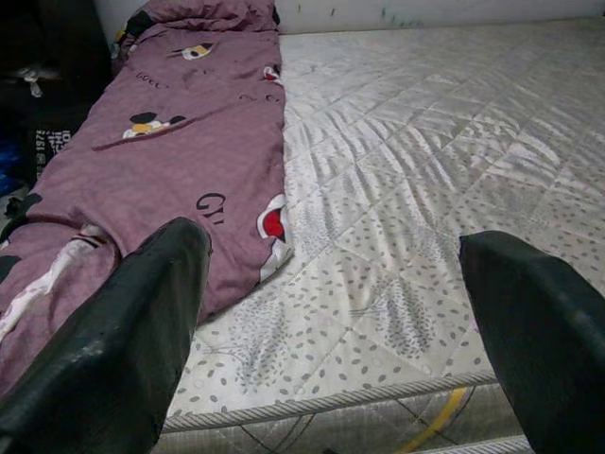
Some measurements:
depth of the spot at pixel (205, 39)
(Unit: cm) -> Depth: 122.8 cm.
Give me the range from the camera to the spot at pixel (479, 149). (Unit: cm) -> 70.7 cm.
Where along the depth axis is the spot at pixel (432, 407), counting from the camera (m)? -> Close to 0.356 m.
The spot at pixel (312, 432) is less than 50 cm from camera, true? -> Yep.
